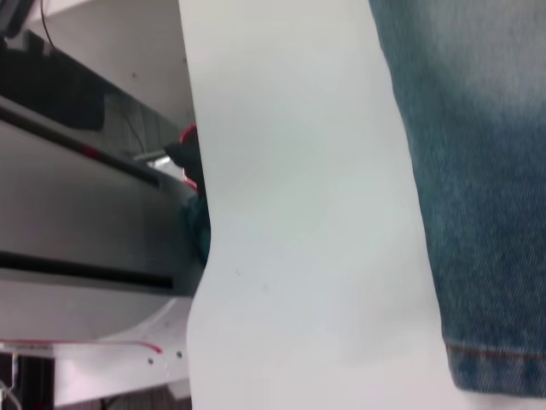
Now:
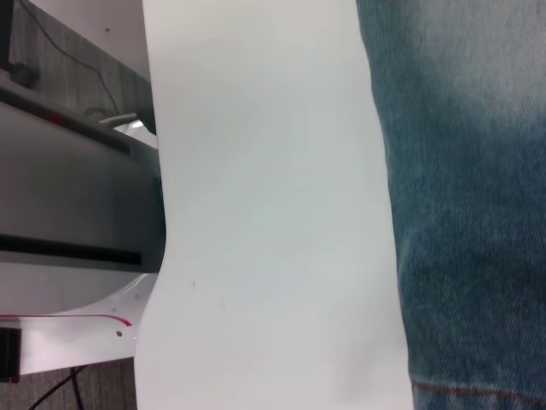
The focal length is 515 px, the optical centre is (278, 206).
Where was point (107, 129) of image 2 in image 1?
[138, 163]
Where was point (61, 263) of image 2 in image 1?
[101, 286]
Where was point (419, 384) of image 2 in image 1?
[452, 346]
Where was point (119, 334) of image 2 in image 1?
[150, 362]
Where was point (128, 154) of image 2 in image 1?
[157, 186]
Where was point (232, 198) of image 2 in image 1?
[271, 197]
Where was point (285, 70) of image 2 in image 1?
[314, 83]
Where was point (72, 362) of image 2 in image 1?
[105, 392]
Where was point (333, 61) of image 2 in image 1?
[357, 72]
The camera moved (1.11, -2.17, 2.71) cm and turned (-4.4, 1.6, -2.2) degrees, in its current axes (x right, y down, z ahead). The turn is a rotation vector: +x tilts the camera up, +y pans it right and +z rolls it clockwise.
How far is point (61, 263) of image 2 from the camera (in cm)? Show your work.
In image 1: (101, 286)
Lens distortion: small
Corrected for the turn = (101, 286) rotated by (4.4, -1.6, 2.2) degrees = (84, 239)
Parallax in y = 239 - 263 = -24 px
Pixels from centre = 239 - 206 = 33 px
Depth = (focal length * move down - pixels from centre * move ahead) / parallax = (515 * (-2.17) - 33 * 2.71) / (-24) = (-1117.55 - 89.43) / (-24) = -1206.98 / (-24) = 50.3 cm
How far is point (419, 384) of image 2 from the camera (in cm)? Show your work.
In image 1: (452, 346)
Lens distortion: small
Corrected for the turn = (452, 346) rotated by (4.4, -1.6, 2.2) degrees = (429, 309)
Parallax in y = 309 - 384 = -75 px
Pixels from centre = 309 - 206 = 103 px
Depth = (focal length * move down - pixels from centre * move ahead) / parallax = (515 * (-2.17) - 103 * 2.71) / (-75) = (-1117.55 - 279.13) / (-75) = -1396.68 / (-75) = 18.6 cm
